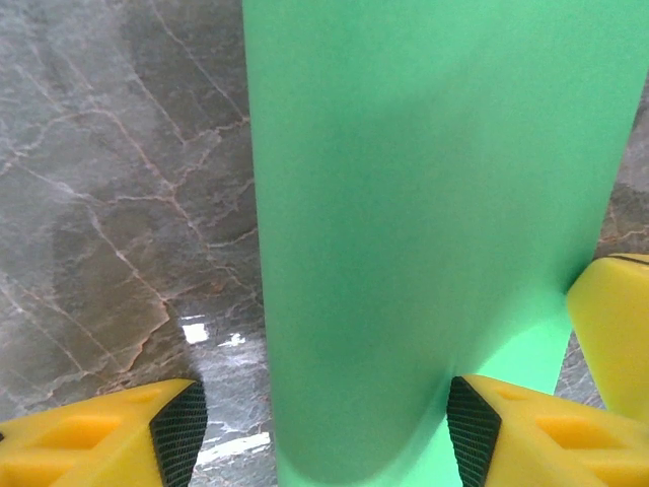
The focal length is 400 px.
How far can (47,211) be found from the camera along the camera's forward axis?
6.9cm

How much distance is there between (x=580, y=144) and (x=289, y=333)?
0.08m

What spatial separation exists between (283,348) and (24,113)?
65mm

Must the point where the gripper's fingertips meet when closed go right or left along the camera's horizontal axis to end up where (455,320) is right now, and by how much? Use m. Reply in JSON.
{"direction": "right", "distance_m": 0.032}

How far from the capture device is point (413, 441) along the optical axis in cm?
11.1

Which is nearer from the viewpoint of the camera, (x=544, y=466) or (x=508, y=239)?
(x=544, y=466)

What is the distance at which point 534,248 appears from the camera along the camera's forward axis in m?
0.10

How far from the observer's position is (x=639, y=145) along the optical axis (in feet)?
0.30

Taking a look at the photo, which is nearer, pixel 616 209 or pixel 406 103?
pixel 406 103

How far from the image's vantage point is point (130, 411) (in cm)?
7.1

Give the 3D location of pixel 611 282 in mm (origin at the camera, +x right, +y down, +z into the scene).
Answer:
(66, 9, 90)

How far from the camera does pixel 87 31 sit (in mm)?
61

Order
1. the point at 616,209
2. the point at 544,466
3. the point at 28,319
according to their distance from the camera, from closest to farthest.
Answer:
the point at 544,466
the point at 28,319
the point at 616,209

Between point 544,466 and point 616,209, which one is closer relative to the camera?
point 544,466

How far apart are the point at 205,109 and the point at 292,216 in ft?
0.08

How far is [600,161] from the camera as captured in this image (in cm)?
9.0

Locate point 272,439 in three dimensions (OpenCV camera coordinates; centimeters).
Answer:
(-1.2, 5.0, 10.2)

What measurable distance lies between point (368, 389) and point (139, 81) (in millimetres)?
82

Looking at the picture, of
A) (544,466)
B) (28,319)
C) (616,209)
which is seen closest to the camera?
(544,466)

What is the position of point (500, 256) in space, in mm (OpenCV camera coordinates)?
(43, 3, 94)

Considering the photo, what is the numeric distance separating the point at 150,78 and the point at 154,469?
67mm

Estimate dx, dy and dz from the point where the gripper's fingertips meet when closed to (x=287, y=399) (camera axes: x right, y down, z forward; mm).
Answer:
(-9, 3, 3)

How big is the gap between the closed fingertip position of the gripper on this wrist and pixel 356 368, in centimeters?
0.9

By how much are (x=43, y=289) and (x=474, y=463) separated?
0.09 metres

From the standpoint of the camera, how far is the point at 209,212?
0.08 meters

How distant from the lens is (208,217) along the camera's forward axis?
0.08 m

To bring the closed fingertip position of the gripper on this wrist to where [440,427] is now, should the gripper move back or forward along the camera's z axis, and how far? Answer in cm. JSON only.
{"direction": "forward", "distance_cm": 1.8}
